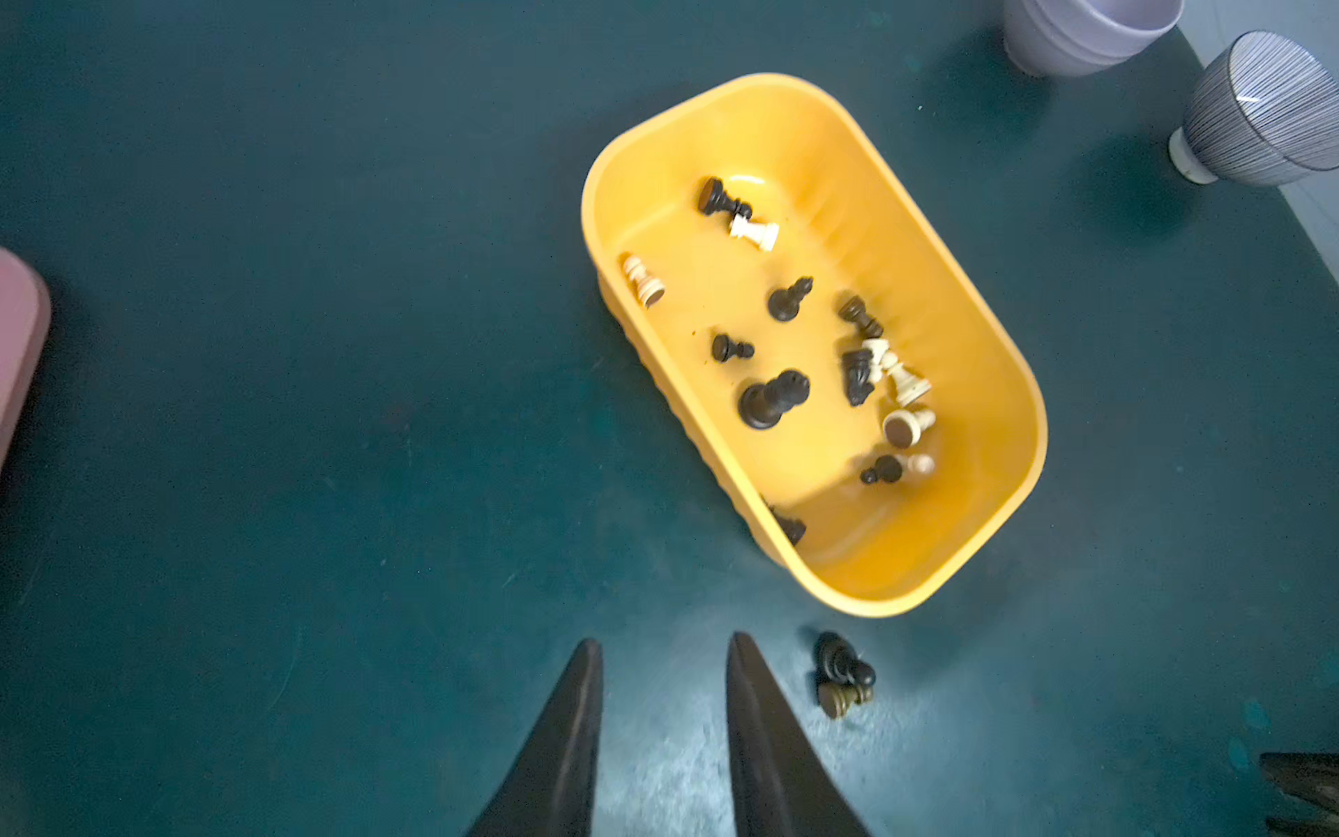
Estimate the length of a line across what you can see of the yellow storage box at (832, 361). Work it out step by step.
Actual size ≈ 24.3 cm
Endpoints: (670, 110), (963, 563)
Size in pixels = √((963 - 670)² + (563 - 110)²) = 539 px
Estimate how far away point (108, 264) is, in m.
0.234
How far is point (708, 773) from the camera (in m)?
0.234
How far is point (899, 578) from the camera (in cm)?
21.6
